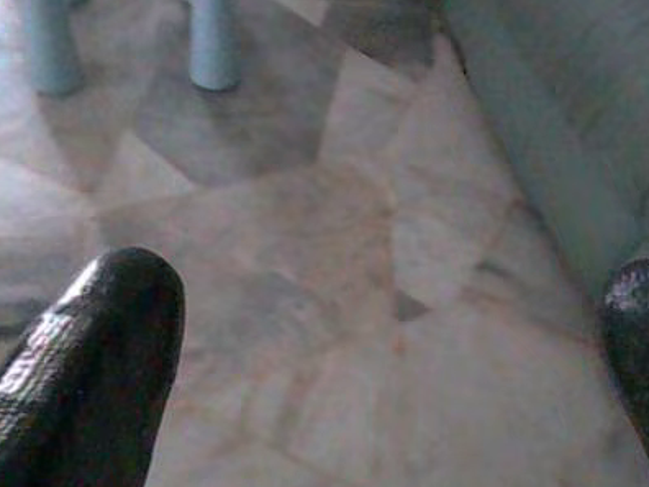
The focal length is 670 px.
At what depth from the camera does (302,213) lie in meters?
1.04

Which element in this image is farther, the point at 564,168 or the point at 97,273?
the point at 564,168

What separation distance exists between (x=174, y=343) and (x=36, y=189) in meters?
0.99

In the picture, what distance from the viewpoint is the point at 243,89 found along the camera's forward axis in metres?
1.20

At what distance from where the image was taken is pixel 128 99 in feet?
3.75

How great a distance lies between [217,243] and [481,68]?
0.53 metres

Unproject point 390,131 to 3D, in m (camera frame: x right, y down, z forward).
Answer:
(0.117, -0.195, 1.178)

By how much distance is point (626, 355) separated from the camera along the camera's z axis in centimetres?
9.1

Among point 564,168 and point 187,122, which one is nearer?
point 564,168

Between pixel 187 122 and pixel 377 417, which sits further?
pixel 187 122

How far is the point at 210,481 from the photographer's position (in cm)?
79.1

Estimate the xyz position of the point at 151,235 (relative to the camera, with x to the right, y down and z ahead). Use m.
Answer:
(-0.249, -0.011, 0.976)

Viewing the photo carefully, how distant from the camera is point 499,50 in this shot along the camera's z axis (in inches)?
40.08

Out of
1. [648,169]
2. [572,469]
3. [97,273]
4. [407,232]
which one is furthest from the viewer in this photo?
[407,232]

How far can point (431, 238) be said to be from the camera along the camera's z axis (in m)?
1.04

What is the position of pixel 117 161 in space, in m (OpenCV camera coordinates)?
(-0.322, -0.127, 1.054)

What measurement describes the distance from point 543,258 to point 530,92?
0.869 ft

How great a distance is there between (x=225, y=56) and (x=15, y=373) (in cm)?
112.8

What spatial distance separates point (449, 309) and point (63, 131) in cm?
66.5

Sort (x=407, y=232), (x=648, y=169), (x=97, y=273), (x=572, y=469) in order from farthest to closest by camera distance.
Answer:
(x=407, y=232) > (x=572, y=469) > (x=648, y=169) > (x=97, y=273)

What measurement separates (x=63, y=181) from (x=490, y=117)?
26.98 inches

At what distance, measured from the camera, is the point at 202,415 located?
0.83 metres

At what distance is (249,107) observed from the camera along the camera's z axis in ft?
3.84
